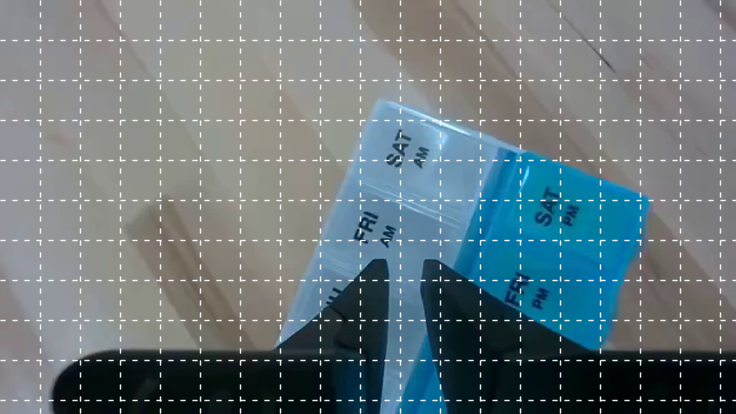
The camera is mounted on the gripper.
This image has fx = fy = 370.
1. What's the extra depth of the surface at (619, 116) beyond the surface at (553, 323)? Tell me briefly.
Roughly 45 millimeters farther from the camera.
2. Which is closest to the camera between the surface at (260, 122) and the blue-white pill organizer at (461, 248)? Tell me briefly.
Going with the blue-white pill organizer at (461, 248).
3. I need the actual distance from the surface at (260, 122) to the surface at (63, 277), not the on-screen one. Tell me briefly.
Best guess: 100 millimeters.
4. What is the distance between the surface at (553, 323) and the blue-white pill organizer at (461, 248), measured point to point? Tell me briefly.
Looks like 30 millimeters.
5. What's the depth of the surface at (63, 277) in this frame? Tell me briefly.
It's roughly 147 millimeters from the lens.
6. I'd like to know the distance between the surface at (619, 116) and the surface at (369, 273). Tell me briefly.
approx 117 millimeters
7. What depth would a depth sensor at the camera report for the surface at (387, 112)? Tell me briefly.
113 millimeters.
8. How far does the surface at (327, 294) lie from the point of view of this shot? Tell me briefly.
It's 111 millimeters away.
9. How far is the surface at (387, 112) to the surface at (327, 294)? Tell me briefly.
Around 58 millimeters.
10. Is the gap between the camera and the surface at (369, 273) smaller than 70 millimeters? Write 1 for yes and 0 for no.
0
